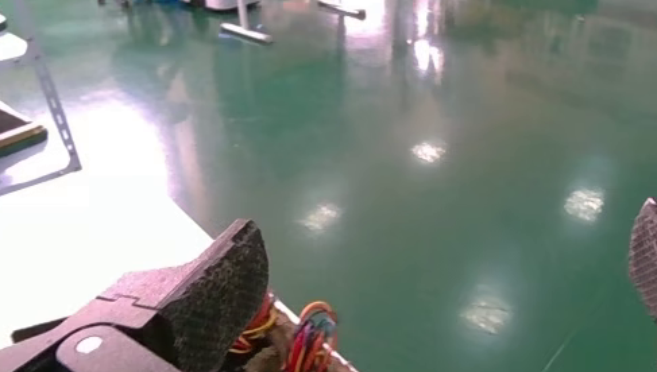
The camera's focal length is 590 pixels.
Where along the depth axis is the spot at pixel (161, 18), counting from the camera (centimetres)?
455.7 cm

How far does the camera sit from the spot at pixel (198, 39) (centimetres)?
412.1 cm

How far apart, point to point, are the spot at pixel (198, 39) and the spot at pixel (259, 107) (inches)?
47.3 in

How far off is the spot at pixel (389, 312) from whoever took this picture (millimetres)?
1910 mm

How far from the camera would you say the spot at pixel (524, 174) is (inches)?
100.1 in

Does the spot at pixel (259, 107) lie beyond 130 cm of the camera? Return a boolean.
true

